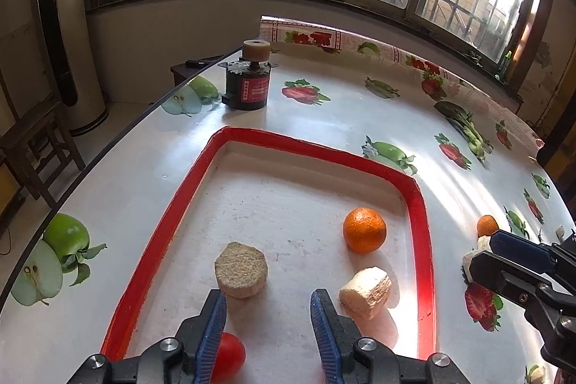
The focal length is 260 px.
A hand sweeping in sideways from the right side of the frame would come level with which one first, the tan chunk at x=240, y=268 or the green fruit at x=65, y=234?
the tan chunk
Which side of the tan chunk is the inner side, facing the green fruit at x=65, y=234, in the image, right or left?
left
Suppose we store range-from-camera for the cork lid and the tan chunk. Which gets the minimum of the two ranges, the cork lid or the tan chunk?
the tan chunk
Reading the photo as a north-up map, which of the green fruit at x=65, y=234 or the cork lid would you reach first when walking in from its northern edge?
the cork lid
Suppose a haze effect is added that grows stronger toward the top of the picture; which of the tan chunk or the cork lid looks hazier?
the cork lid
